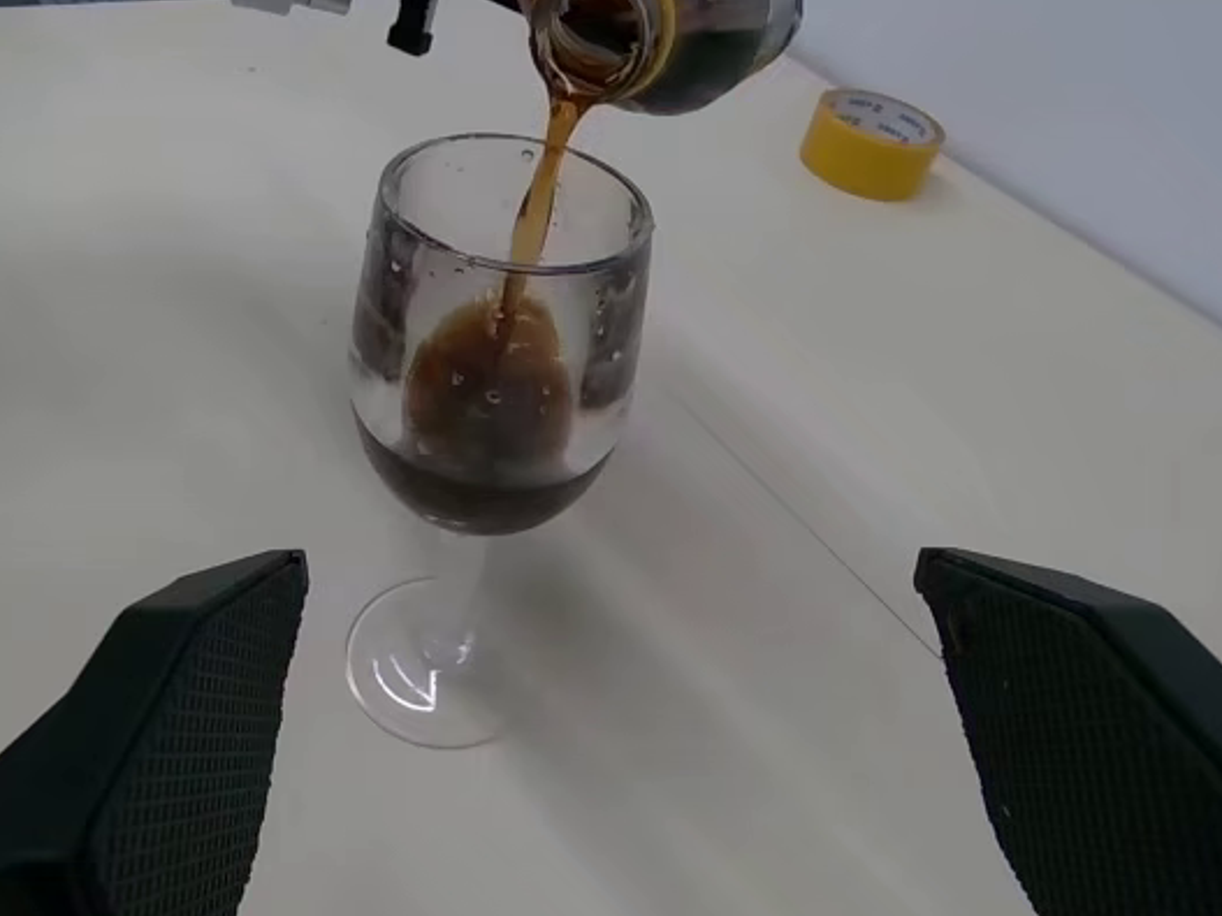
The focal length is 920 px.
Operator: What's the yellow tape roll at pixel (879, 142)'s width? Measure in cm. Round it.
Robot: The yellow tape roll at pixel (879, 142): about 9 cm.
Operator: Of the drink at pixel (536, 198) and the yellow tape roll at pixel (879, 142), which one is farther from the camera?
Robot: The yellow tape roll is deeper.
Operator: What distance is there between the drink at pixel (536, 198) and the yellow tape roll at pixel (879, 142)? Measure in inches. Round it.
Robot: That's roughly 19 in.
